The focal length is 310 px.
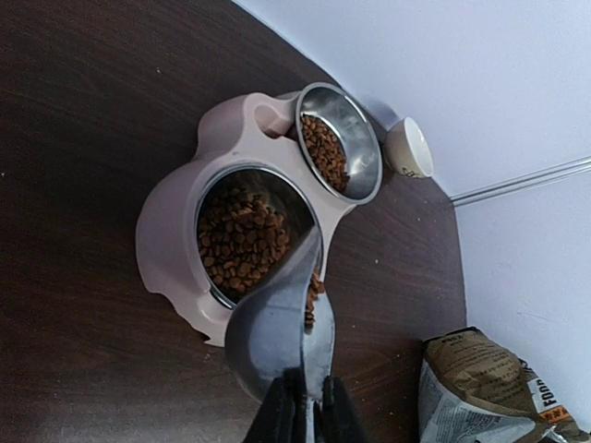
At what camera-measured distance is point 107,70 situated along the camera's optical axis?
200mm

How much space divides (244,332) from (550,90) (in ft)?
2.38

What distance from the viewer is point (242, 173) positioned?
23.5cm

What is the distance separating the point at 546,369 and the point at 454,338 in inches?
18.24

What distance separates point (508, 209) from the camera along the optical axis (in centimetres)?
81.6

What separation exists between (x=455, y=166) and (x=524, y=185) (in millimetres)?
269

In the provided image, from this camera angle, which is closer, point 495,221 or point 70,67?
point 70,67

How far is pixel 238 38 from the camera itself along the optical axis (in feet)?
1.08

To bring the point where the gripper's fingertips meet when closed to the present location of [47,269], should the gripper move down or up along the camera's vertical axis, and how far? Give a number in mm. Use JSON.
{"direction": "up", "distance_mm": 28}

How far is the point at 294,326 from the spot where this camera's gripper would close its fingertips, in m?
0.02

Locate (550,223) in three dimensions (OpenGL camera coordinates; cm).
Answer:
(71.9, 2.1, -70.9)

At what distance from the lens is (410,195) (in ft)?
2.00

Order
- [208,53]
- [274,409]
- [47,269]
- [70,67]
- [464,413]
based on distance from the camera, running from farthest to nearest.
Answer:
[464,413], [208,53], [70,67], [47,269], [274,409]

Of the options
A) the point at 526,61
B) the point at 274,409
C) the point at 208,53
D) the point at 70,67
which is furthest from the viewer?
the point at 526,61

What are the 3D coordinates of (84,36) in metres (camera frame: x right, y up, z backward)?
(-0.187, 0.166, -0.184)

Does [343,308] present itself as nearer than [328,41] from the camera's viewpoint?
Yes

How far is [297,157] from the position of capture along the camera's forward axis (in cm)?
27.4

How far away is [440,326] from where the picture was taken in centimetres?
59.2

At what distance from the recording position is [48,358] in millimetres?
136

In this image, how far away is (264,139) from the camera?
9.77 inches

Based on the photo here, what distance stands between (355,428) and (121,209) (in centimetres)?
20.6

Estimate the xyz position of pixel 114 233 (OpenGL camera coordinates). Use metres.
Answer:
(-0.132, -0.002, -0.190)

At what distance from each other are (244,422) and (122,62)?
327 mm

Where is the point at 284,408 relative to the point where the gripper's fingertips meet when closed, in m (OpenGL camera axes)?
(-0.006, 0.006, 0.020)

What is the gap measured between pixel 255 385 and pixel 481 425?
15.38 inches

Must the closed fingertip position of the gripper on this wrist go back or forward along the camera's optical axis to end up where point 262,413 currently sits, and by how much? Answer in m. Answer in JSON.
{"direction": "back", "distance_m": 0.022}

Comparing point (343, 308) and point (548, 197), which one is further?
point (548, 197)
